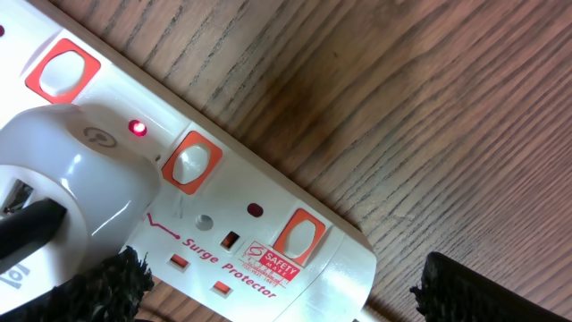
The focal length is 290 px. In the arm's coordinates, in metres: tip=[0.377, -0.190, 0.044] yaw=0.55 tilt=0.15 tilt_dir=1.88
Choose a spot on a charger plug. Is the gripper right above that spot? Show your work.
Charger plug: at (72, 193)
Spot straight below the gripper: (281, 225)
Error right in the picture ≈ -0.055 m
Error up in the picture ≈ 0.030 m
Picture right, in the arm's axes = (cos(yaw), sin(yaw)) = (cos(0.55), sin(0.55)) = (0.853, 0.523)
Picture up, in the arm's axes = (-sin(yaw), cos(yaw)) = (-0.523, 0.853)
Move = error right · picture right + error up · picture up = -0.055 · (0.853, 0.523) + 0.030 · (-0.523, 0.853) = (-0.063, -0.003) m
Target = tip + move = (0.377, -0.190) + (-0.063, -0.003) = (0.314, -0.193) m
Length of the move = √((-0.063)² + (-0.003)²) = 0.063 m
Lined up (within 0.02 m)? 0.063 ≥ 0.02, so no
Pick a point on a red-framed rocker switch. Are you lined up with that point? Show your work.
Red-framed rocker switch: at (190, 161)
Spot straight below the gripper: (281, 225)
Error right in the picture ≈ -0.035 m
Error up in the picture ≈ 0.027 m
Picture right, in the arm's axes = (cos(yaw), sin(yaw)) = (cos(0.55), sin(0.55)) = (0.853, 0.523)
Picture up, in the arm's axes = (-sin(yaw), cos(yaw)) = (-0.523, 0.853)
Move = error right · picture right + error up · picture up = -0.035 · (0.853, 0.523) + 0.027 · (-0.523, 0.853) = (-0.044, 0.005) m
Target = tip + move = (0.377, -0.190) + (-0.044, 0.005) = (0.333, -0.185) m
Length of the move = √((-0.044)² + 0.005²) = 0.044 m
Lined up (within 0.02 m)? 0.044 ≥ 0.02, so no
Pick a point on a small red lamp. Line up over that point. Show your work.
Small red lamp: at (138, 128)
Spot straight below the gripper: (281, 225)
Error right in the picture ≈ -0.054 m
Error up in the picture ≈ 0.040 m
Picture right, in the arm's axes = (cos(yaw), sin(yaw)) = (cos(0.55), sin(0.55)) = (0.853, 0.523)
Picture up, in the arm's axes = (-sin(yaw), cos(yaw)) = (-0.523, 0.853)
Move = error right · picture right + error up · picture up = -0.054 · (0.853, 0.523) + 0.040 · (-0.523, 0.853) = (-0.067, 0.006) m
Target = tip + move = (0.377, -0.190) + (-0.067, 0.006) = (0.310, -0.184) m
Length of the move = √((-0.067)² + 0.006²) = 0.067 m
Lined up already (within 0.02 m)? 0.067 ≥ 0.02, so no
